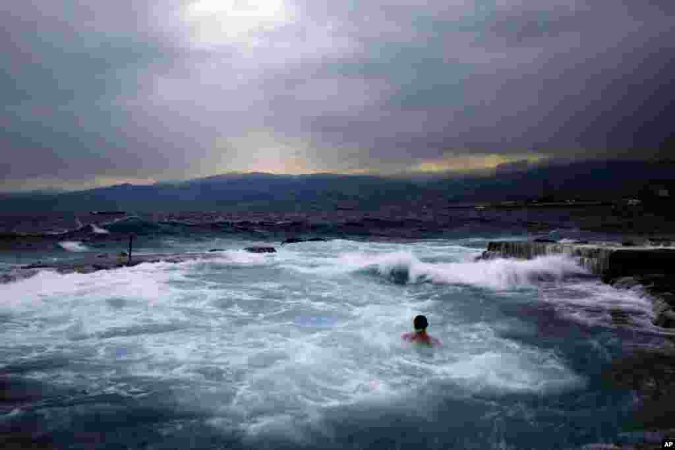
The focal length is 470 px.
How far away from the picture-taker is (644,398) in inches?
197

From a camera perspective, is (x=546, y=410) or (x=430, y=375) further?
(x=430, y=375)

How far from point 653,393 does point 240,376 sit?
4.86 meters

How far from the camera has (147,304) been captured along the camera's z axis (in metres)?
10.8

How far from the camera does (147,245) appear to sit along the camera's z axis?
102ft

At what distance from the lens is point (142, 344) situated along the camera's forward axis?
25.2 ft

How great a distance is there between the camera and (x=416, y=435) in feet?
15.0

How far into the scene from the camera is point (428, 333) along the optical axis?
833 cm

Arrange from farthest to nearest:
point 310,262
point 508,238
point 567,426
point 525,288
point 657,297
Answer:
1. point 508,238
2. point 310,262
3. point 525,288
4. point 657,297
5. point 567,426

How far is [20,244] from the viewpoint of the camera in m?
29.9

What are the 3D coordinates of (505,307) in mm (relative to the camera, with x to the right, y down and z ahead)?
(3727, 1823, 10398)

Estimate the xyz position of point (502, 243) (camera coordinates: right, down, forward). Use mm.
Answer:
(6566, 734, 18688)

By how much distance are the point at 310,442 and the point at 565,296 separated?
28.7 feet

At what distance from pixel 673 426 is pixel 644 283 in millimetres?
7725

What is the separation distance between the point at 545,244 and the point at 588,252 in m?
2.02

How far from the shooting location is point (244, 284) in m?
14.3

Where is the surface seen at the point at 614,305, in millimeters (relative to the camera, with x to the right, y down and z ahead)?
(5742, 1670, 9758)

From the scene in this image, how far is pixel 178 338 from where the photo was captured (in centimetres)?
812

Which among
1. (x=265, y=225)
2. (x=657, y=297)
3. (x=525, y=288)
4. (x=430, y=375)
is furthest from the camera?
(x=265, y=225)

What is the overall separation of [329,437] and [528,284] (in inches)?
419

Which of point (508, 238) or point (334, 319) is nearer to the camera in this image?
point (334, 319)

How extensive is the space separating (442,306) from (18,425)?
843cm

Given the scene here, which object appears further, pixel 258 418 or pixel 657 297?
pixel 657 297
